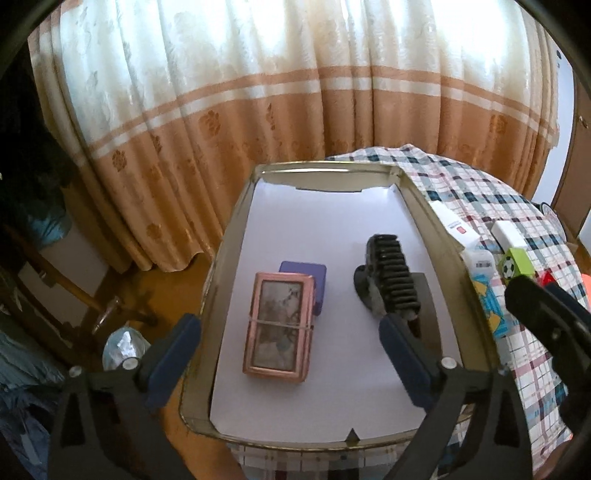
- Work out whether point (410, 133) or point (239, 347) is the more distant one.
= point (410, 133)
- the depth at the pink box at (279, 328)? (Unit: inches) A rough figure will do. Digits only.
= 6
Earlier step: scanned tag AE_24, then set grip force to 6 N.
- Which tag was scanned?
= The scanned tag was AE_24.
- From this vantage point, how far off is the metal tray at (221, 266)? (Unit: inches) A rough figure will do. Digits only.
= 7
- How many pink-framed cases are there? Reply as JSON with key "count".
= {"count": 1}
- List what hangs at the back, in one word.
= Curtains
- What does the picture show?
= A tray holding a pink-framed case, a purple item and a black bristled object sits on a checked cloth in front of a curtain, with dark gripper parts at the edges.
